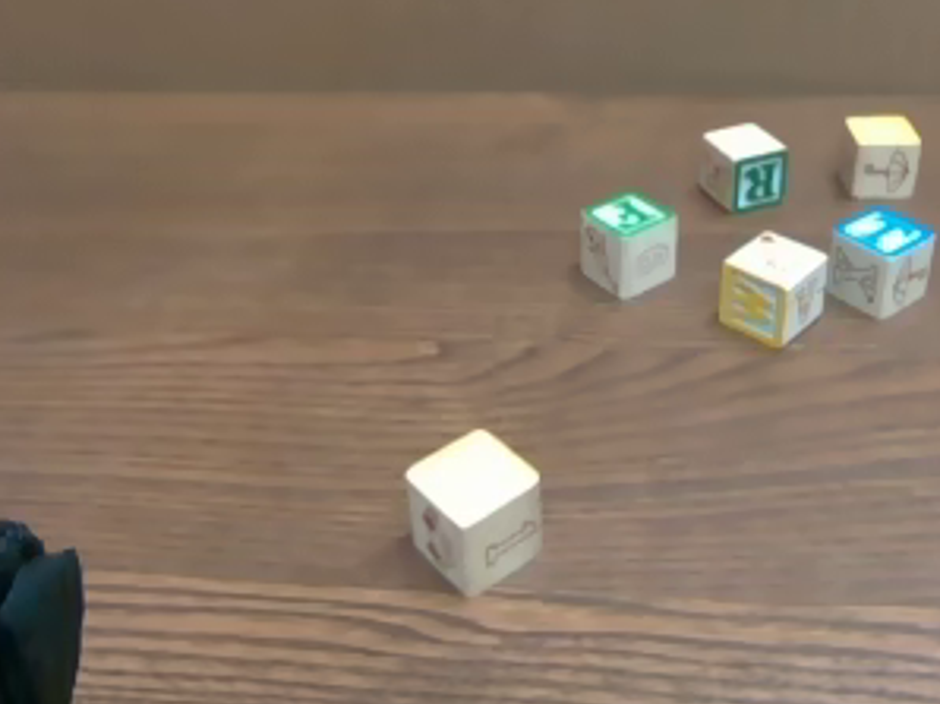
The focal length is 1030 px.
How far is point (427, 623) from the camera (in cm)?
29.3
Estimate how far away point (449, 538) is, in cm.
29.4
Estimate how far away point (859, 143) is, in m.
0.486
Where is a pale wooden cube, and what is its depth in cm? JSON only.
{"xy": [474, 487], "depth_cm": 29.7}
